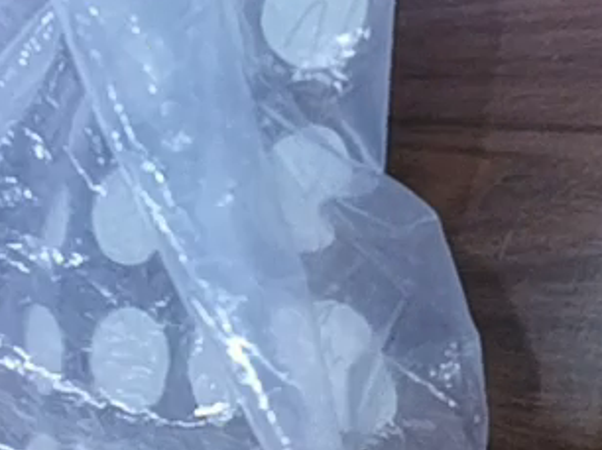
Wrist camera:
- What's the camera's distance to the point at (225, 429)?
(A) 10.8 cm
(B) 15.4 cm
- (B)
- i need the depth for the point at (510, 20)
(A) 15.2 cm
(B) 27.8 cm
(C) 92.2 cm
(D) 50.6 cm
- (A)
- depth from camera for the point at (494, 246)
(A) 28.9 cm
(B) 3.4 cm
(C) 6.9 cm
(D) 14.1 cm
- (D)
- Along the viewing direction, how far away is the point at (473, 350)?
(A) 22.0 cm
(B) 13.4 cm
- (B)
